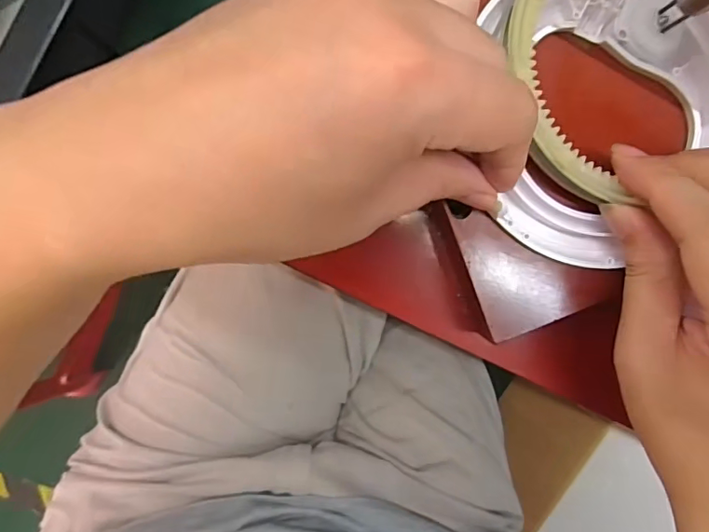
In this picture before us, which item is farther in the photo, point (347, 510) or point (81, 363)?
point (81, 363)

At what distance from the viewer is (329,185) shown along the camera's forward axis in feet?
0.440

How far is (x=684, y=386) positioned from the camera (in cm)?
17.4

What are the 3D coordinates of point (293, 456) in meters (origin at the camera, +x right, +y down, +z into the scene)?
(-0.041, 0.134, 0.381)

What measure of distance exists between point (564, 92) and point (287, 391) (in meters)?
0.296

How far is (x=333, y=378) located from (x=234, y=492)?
0.342ft

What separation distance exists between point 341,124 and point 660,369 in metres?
0.150

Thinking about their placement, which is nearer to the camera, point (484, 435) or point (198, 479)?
point (198, 479)

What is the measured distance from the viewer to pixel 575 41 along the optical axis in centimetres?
21.4

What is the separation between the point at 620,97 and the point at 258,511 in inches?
14.17

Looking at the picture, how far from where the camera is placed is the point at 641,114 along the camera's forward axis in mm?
213

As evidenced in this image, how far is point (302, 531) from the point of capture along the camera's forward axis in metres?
0.380

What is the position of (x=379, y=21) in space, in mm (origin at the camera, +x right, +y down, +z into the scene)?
(7, -60, 125)

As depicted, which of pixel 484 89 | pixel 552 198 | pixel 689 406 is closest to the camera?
pixel 484 89

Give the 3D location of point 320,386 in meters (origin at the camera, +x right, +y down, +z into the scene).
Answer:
(-0.024, 0.093, 0.418)

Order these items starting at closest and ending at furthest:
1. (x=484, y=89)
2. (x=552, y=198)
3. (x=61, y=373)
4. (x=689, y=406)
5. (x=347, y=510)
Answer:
(x=484, y=89)
(x=689, y=406)
(x=552, y=198)
(x=347, y=510)
(x=61, y=373)

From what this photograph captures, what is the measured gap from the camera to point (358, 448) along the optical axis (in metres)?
0.424

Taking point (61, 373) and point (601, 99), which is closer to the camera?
point (601, 99)

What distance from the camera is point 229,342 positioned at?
40.2cm

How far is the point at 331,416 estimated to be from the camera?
45.2 cm

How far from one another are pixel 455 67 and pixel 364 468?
1.108ft

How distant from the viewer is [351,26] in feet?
0.410

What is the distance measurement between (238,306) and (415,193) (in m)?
0.251
